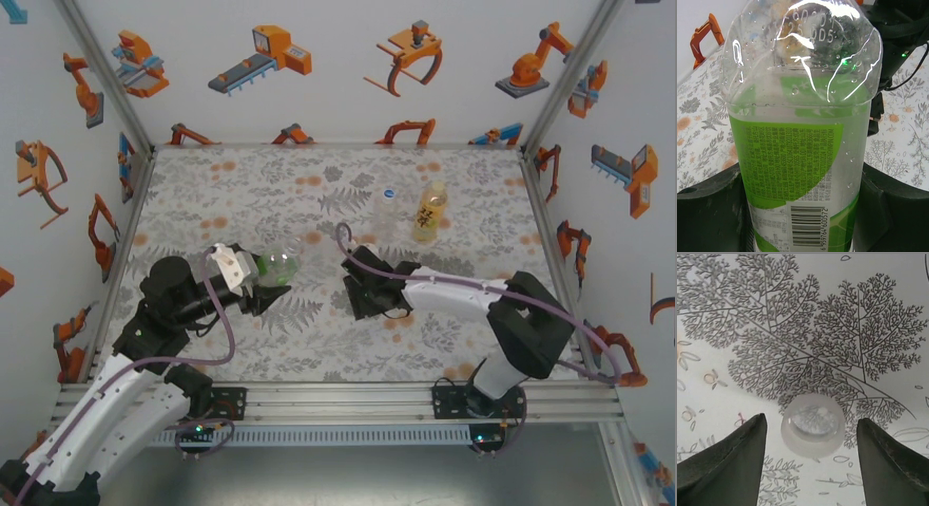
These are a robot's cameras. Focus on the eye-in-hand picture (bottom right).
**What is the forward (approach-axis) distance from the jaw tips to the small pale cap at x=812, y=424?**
approximately 0.3 in

